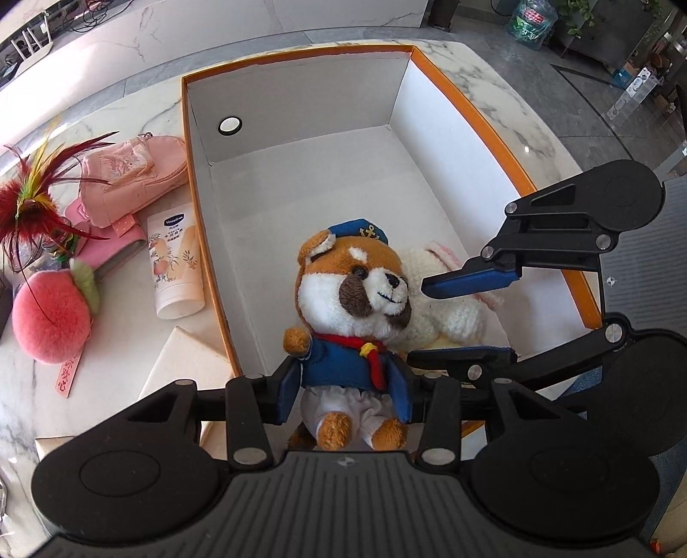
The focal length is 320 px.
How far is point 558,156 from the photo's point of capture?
0.361 meters

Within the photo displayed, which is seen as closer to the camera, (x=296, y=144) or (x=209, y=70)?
(x=209, y=70)

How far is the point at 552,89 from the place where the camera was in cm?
119.5

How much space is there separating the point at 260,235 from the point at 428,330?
0.491 feet

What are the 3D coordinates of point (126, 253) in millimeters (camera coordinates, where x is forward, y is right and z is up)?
(239, -196, 30)

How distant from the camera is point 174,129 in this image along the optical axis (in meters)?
0.304

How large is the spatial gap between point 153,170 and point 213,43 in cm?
117.9

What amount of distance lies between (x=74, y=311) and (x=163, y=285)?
80 millimetres

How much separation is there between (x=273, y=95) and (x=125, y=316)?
22.8 cm

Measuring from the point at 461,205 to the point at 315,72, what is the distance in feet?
0.553

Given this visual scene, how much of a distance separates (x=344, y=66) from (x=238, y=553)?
30.3cm

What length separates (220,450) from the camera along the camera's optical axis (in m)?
0.194

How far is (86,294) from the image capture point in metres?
0.197

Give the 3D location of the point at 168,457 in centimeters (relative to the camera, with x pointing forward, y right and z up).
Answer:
(5.3, -3.7, -3.6)

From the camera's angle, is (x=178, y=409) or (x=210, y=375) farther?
(x=210, y=375)

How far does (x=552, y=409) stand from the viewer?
70mm

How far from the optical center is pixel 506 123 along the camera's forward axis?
1.220 ft

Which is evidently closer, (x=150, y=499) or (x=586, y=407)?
(x=150, y=499)

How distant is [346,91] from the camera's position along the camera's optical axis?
10.12 inches

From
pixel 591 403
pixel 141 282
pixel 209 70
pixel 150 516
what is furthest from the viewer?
pixel 141 282

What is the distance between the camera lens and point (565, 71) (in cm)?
134.0

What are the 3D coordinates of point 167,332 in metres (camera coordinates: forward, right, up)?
(0.234, -0.147, -0.037)

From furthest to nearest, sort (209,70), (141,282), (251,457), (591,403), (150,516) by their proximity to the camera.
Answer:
(141,282)
(209,70)
(591,403)
(251,457)
(150,516)
